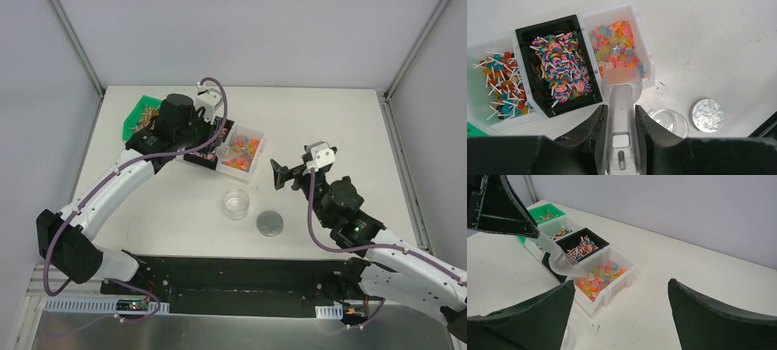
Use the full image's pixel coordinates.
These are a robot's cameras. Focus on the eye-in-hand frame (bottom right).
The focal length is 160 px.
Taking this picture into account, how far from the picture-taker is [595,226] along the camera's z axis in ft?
2.295

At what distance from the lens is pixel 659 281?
1.660ft

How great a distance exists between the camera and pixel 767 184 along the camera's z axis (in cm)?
42.8

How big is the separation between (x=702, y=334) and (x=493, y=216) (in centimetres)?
26.2

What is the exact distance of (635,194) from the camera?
0.611 meters

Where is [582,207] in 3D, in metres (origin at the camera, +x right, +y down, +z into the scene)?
(-0.195, -0.276, 0.770)

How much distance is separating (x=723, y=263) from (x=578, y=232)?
0.538 m

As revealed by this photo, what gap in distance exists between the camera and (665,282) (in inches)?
19.79

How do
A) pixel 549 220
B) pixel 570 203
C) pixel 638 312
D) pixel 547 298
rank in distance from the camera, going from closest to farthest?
pixel 547 298 → pixel 638 312 → pixel 549 220 → pixel 570 203

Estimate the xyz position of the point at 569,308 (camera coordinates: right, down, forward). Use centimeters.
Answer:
(-4.4, 3.8, 13.2)

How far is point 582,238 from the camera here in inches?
21.24

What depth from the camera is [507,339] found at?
62mm

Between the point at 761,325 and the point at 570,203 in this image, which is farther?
the point at 570,203

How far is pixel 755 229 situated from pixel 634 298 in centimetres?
45.8

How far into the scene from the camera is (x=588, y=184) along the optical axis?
2.207ft

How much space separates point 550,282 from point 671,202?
1.629ft

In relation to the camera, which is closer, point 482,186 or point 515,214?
point 482,186

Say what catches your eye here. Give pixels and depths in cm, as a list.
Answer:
- scoop (560, 262): 31.2 cm
